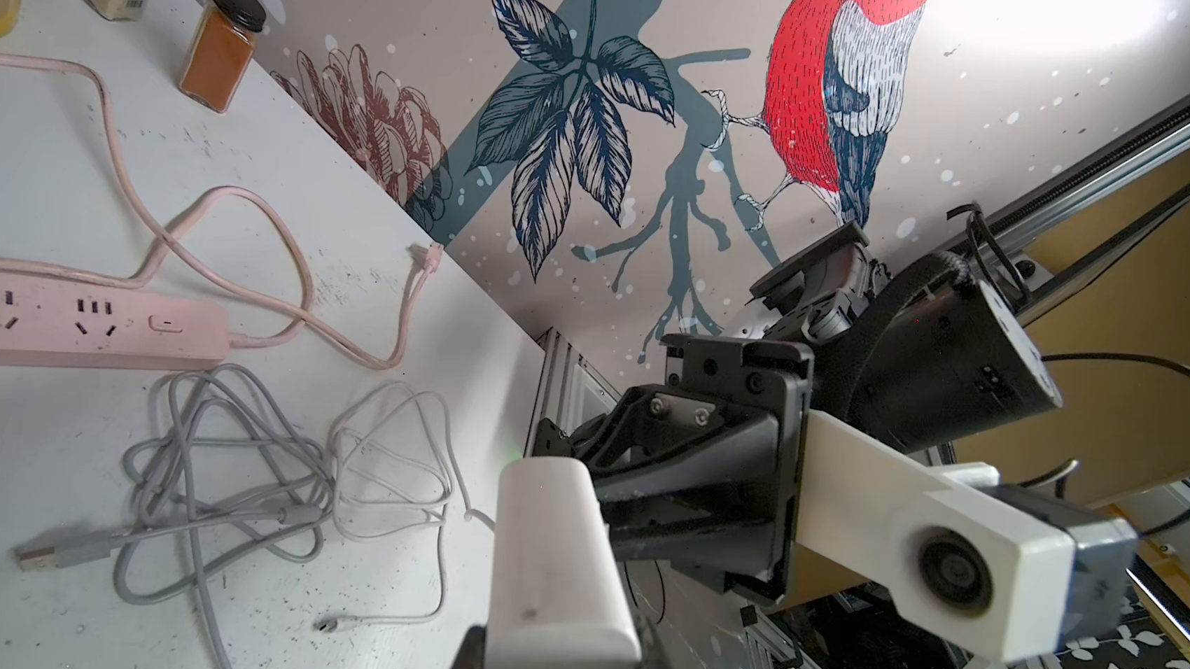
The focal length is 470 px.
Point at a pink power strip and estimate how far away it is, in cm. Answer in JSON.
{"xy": [155, 332], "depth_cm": 31.6}
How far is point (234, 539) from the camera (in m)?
0.316
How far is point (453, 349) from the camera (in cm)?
59.6
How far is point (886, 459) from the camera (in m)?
0.149
